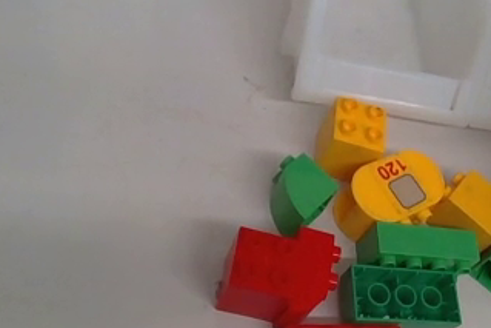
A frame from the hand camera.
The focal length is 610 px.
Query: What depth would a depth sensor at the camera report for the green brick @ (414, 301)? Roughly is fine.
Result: 33 cm
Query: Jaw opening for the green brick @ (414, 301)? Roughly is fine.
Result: 3 cm
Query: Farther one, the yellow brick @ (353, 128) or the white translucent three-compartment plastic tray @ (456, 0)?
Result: The white translucent three-compartment plastic tray
